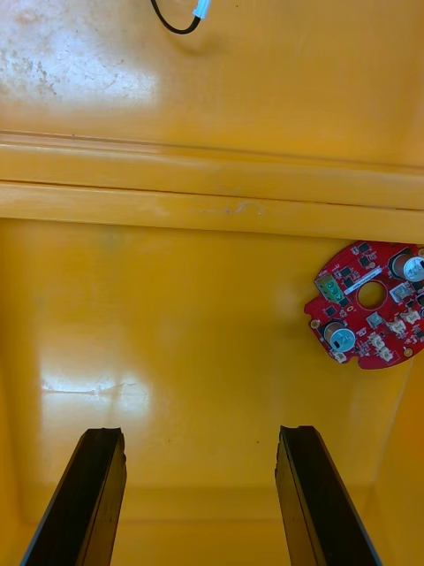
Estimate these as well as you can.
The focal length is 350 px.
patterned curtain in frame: NO
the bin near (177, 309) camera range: 23.6cm
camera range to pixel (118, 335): 24.0cm
